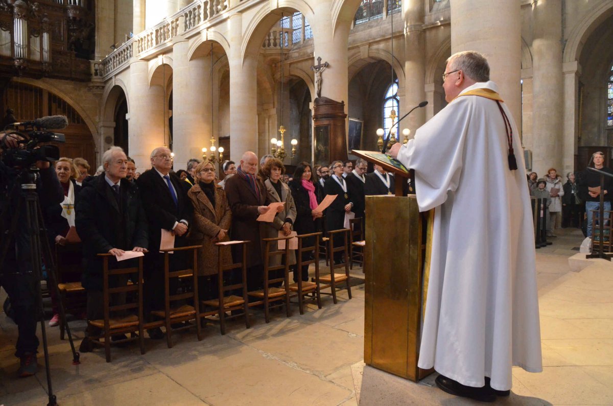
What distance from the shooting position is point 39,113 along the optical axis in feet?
65.7

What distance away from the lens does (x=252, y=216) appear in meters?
4.48

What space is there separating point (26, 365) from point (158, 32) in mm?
15806

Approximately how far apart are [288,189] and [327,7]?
6.72 metres

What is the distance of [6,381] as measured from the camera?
297 cm

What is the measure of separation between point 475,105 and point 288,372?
210 centimetres

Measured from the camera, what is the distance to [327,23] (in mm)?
10180

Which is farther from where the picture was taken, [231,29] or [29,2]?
[29,2]

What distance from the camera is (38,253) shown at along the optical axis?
2.64 metres

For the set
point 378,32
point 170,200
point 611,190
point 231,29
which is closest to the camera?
point 170,200

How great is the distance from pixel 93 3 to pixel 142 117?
8355mm

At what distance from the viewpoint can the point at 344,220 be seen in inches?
285

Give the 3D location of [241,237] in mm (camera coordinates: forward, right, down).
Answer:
(4582, -676, 363)

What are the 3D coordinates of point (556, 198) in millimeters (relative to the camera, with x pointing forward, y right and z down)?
(10961, 6257, -115)

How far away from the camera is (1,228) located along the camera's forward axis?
288 cm

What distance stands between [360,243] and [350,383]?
2381 millimetres

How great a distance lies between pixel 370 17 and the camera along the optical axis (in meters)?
16.7

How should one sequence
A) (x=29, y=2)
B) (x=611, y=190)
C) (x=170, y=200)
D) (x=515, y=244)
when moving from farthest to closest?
(x=29, y=2) > (x=611, y=190) > (x=170, y=200) > (x=515, y=244)

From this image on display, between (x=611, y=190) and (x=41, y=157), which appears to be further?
(x=611, y=190)

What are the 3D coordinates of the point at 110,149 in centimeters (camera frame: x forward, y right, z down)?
(374, -167, -46)

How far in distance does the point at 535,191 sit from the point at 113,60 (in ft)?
59.9

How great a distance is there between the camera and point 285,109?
19641 millimetres

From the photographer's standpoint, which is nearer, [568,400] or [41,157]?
[568,400]
